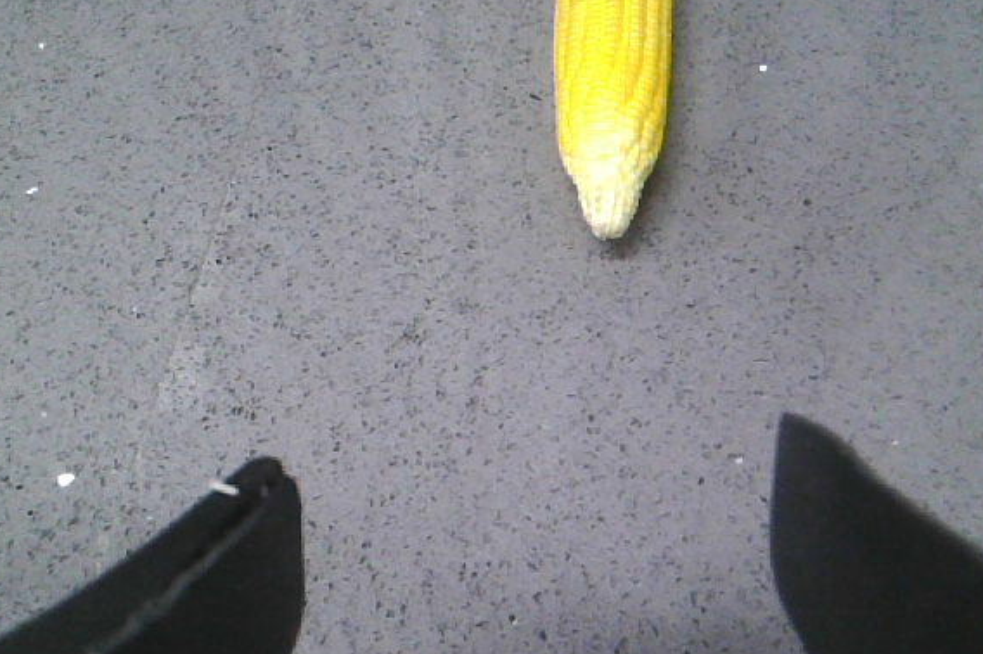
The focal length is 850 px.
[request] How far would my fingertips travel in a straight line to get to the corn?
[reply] 0.276 meters
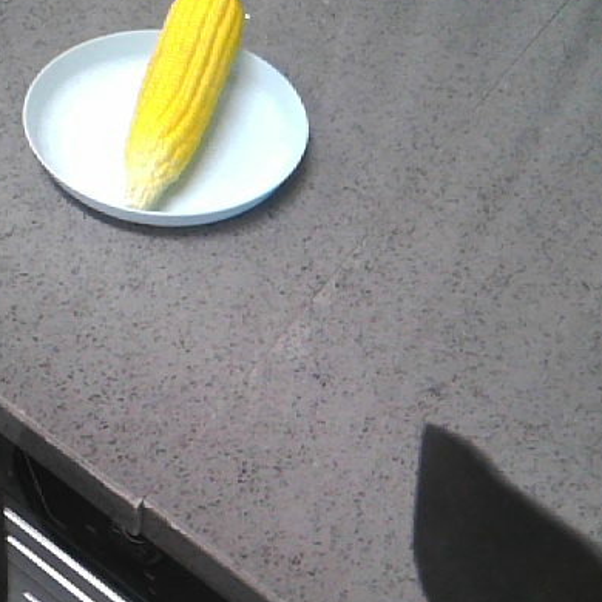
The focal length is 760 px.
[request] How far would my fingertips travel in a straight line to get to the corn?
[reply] 0.410 meters
